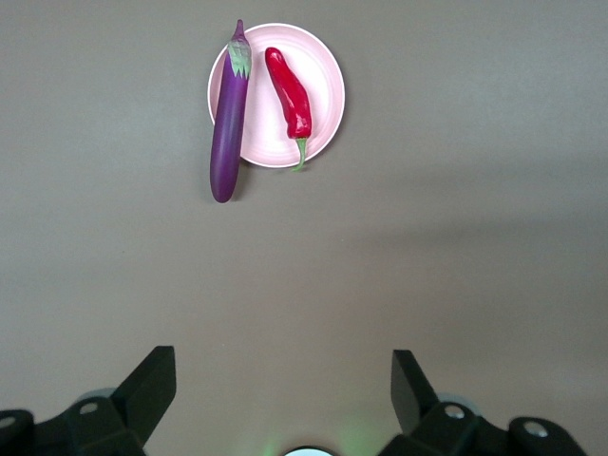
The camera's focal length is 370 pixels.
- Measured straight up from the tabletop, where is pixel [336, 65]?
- roughly 1.0 inches
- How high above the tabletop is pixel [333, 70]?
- roughly 0.8 inches
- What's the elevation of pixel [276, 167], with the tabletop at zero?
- roughly 1.0 inches
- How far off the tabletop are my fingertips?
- roughly 17.3 inches
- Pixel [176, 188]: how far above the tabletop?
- roughly 0.0 inches
